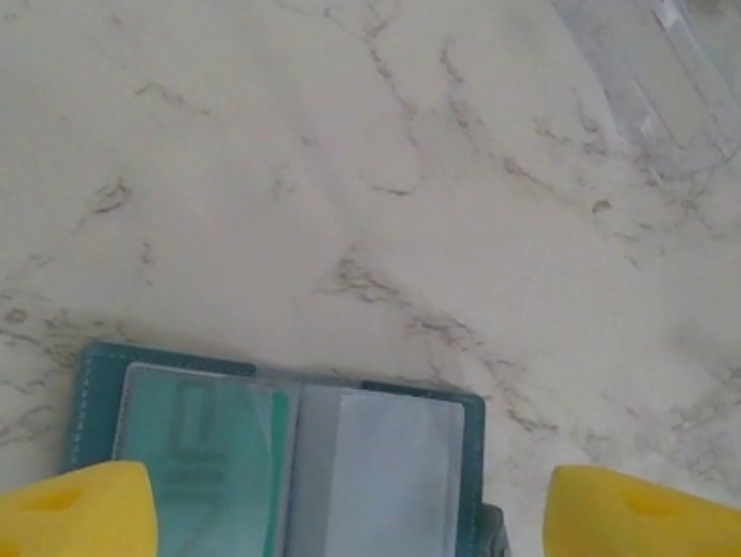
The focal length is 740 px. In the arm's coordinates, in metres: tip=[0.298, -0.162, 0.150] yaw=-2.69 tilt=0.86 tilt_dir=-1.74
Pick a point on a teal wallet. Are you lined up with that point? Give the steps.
Teal wallet: at (328, 525)
Spot straight below the gripper: (99, 438)
Offset right in the image ≈ 0.075 m
Offset up in the image ≈ -0.031 m
Image right, in the arm's axes = (cos(yaw), sin(yaw)) = (cos(-2.69), sin(-2.69)) = (-0.900, -0.436)
Image up, in the arm's axes = (-sin(yaw), cos(yaw)) = (0.436, -0.900)
Move = offset right * image right + offset up * image up = 0.075 * (-0.900, -0.436) + (-0.031) * (0.436, -0.900) = (-0.081, -0.005) m
Target = tip + move = (0.298, -0.162) + (-0.081, -0.005) = (0.217, -0.167) m
Distance to move = sqrt((-0.081)^2 + (-0.005)^2) = 0.081 m
Lined up (within 0.02 m)? 0.081 >= 0.02, so no
